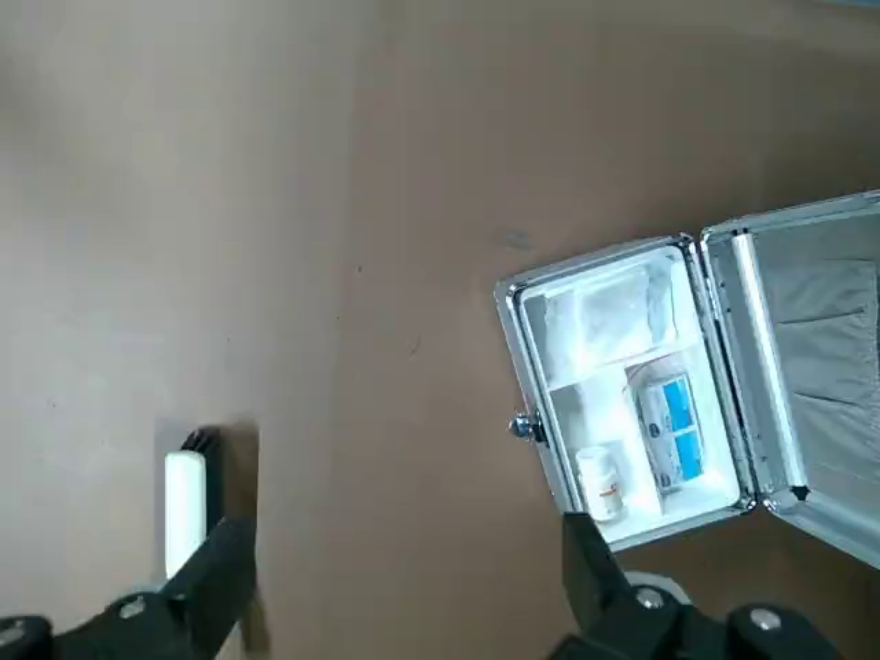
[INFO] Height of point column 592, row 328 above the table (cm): 10.3
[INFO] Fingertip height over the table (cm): 40.3
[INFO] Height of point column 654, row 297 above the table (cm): 10.6
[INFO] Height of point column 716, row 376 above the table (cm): 11.1
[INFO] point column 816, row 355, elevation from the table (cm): 17.4
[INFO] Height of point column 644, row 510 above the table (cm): 10.5
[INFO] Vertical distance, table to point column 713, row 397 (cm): 10.2
